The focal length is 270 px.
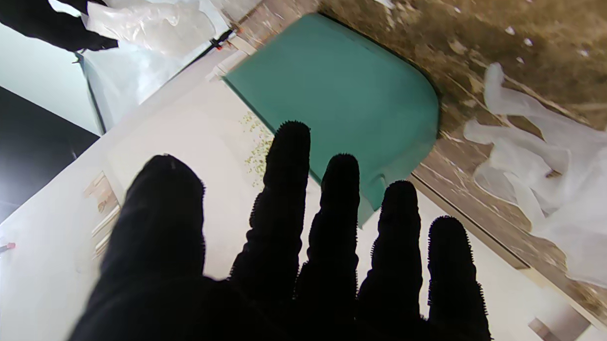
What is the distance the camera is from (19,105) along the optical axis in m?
2.295

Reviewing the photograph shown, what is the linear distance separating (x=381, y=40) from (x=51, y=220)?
1194mm

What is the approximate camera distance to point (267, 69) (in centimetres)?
31.0

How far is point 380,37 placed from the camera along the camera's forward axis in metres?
0.272

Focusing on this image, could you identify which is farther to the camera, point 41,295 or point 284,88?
point 41,295

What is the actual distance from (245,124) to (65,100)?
7.927 ft

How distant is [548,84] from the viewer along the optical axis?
16.6cm

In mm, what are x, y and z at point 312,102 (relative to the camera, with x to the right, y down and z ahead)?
(9, -68, 270)

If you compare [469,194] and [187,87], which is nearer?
[469,194]

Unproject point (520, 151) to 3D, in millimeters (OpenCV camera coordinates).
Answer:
(170, -15, 207)

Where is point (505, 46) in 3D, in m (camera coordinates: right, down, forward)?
(0.131, -0.081, 0.173)

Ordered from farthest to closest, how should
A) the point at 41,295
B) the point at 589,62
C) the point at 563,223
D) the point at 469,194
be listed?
the point at 41,295 > the point at 469,194 > the point at 563,223 > the point at 589,62

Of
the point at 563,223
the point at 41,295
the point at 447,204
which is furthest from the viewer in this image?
the point at 41,295

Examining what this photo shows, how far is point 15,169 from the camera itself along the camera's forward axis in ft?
7.742

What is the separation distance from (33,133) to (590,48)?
3.437 metres

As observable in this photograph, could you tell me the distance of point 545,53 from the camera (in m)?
0.156

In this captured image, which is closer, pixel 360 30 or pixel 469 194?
pixel 360 30

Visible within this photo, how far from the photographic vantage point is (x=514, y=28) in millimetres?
160

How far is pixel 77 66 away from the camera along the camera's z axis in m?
2.115

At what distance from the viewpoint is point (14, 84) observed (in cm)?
213.0

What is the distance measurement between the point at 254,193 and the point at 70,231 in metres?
0.656

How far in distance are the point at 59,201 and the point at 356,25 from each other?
1174 mm
